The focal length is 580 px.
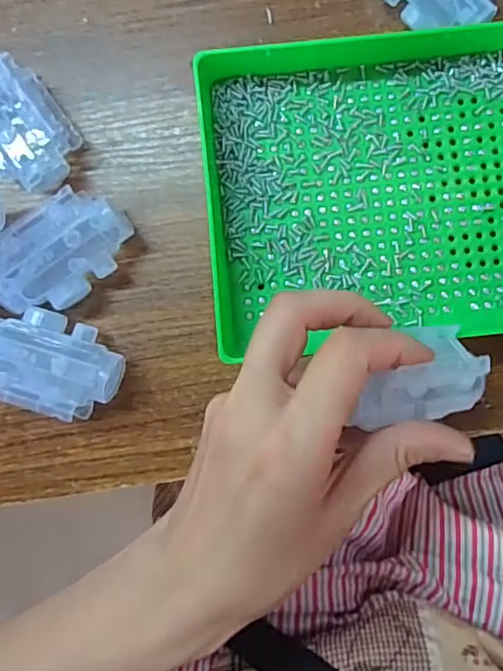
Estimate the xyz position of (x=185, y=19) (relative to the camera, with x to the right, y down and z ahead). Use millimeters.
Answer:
(-35, -174, 302)

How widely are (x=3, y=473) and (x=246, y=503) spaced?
6.50 inches

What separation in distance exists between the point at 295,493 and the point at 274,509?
0.010 meters

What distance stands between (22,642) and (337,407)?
0.547 ft

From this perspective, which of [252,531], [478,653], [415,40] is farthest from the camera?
[478,653]

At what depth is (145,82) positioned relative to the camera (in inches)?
12.04

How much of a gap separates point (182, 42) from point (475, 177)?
0.173 m

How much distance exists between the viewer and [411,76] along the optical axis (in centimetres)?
27.8

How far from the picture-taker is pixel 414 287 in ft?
0.932

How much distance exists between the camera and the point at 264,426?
0.670ft

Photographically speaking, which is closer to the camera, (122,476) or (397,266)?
(397,266)

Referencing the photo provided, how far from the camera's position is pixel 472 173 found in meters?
0.278

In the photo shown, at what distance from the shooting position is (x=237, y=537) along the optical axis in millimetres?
217

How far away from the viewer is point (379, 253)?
0.285m

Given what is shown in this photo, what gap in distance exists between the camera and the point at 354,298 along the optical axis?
0.221m

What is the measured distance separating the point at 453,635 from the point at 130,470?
0.715 ft

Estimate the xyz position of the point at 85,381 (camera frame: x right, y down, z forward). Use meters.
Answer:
(-0.076, 0.019, 0.287)

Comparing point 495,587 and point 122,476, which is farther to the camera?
point 495,587

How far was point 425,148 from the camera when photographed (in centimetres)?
28.0

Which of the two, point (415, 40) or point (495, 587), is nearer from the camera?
point (415, 40)

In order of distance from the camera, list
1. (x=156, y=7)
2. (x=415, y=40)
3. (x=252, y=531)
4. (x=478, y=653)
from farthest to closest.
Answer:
1. (x=478, y=653)
2. (x=156, y=7)
3. (x=415, y=40)
4. (x=252, y=531)

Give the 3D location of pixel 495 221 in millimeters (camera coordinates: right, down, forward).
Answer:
(124, -59, 277)

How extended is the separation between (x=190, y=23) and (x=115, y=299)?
155 mm
